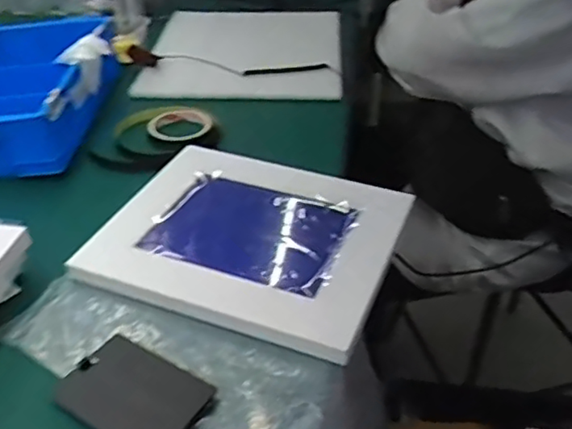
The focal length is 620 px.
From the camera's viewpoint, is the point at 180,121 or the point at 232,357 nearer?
the point at 232,357

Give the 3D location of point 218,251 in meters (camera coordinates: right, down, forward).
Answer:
(-0.074, 0.040, 0.680)

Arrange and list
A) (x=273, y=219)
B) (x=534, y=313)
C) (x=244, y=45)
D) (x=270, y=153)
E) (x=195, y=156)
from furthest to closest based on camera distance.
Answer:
(x=534, y=313) > (x=244, y=45) > (x=270, y=153) > (x=195, y=156) > (x=273, y=219)

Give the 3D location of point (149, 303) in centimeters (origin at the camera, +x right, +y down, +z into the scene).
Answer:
(-13.2, 8.6, 60.6)

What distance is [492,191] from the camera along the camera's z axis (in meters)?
0.919

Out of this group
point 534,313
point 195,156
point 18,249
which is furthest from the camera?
point 534,313

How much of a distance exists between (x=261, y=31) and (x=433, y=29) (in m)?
0.399

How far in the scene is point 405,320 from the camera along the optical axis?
4.293ft

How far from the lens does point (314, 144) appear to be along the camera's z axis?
0.866m

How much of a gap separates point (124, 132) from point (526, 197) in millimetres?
587

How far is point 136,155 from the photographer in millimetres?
798

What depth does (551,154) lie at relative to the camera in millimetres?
978

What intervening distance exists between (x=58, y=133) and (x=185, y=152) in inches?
6.16

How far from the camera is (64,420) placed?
1.648 ft

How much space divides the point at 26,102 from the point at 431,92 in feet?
1.803

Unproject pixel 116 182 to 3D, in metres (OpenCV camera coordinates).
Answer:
(-0.216, -0.041, 0.799)

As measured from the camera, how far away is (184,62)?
99.4cm

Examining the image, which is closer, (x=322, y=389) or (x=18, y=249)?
(x=322, y=389)

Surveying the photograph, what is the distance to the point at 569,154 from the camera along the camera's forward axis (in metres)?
0.969

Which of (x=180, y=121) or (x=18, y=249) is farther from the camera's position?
(x=180, y=121)

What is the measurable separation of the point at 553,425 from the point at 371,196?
643mm

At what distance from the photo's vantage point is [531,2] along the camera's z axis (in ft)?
2.792

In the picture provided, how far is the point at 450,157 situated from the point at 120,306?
0.551 metres
